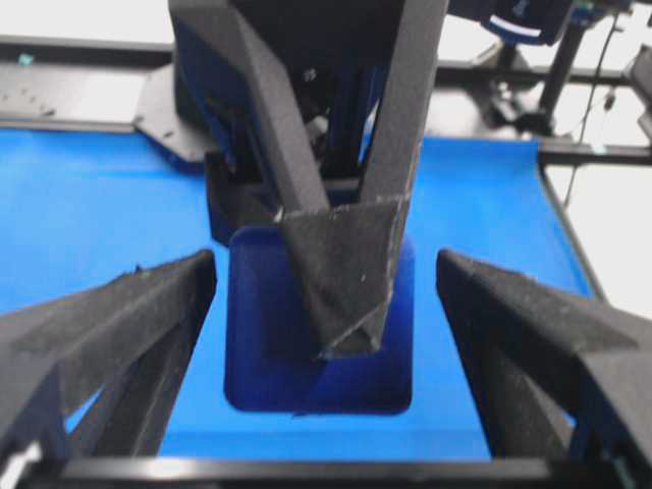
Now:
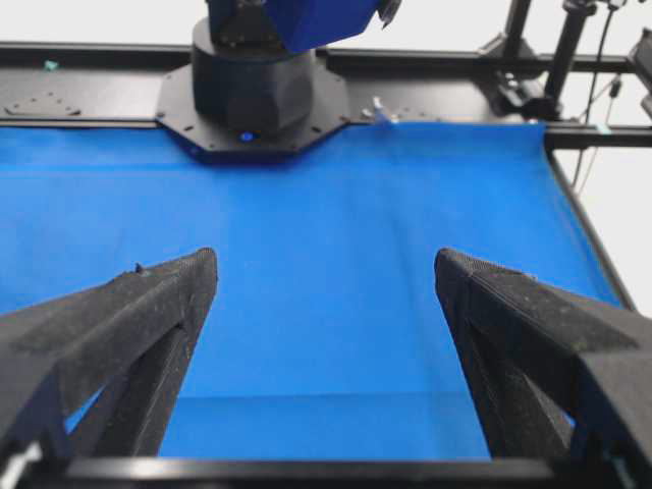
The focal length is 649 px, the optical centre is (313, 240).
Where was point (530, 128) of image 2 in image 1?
[523, 145]
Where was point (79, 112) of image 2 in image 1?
[54, 112]
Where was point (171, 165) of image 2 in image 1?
[148, 172]
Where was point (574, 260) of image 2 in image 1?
[566, 286]
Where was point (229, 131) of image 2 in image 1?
[211, 139]
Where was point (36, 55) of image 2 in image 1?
[10, 49]
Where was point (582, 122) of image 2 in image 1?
[576, 140]
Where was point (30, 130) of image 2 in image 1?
[0, 131]
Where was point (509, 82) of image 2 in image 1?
[503, 93]
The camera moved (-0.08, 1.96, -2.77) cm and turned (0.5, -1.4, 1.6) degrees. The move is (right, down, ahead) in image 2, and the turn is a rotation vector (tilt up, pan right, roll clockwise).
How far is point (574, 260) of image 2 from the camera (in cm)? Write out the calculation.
Match in image 1: (566, 286)
Lens distortion: small
With the camera's turn undone = (566, 286) rotated by (-0.5, 1.4, -1.6) degrees = (586, 285)
Parallax in y = 285 - 260 = 25 px
Pixels from centre = 285 - 240 = 45 px
Depth = (focal length * move down - pixels from centre * move ahead) / parallax = (649 * 1.96 - 45 * (-2.77)) / 25 = (1272.04 - (-124.65)) / 25 = 1396.69 / 25 = 55.9 cm
